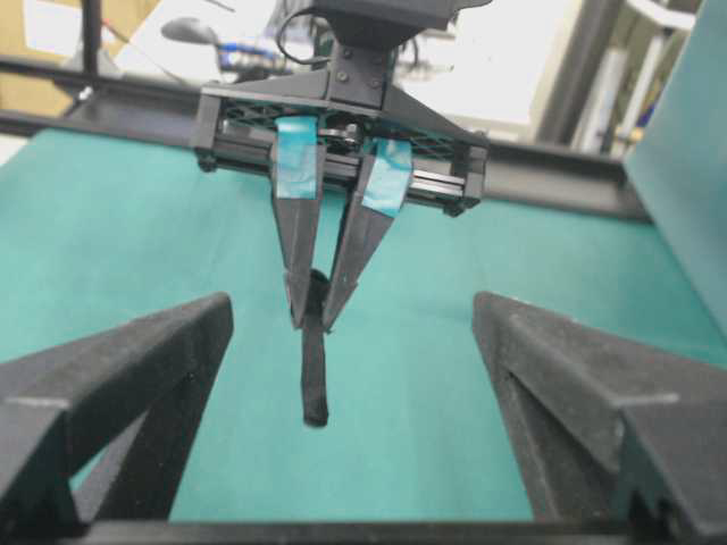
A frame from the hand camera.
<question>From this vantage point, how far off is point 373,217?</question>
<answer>Estimated at 12.2 inches.</answer>
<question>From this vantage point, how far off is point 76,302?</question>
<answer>Estimated at 21.7 inches.</answer>
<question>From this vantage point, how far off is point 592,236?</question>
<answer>Estimated at 32.6 inches.</answer>
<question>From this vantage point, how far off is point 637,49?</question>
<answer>Estimated at 118.5 inches.</answer>
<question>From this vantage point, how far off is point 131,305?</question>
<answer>Estimated at 22.1 inches.</answer>
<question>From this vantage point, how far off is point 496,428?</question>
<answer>Estimated at 20.4 inches.</answer>
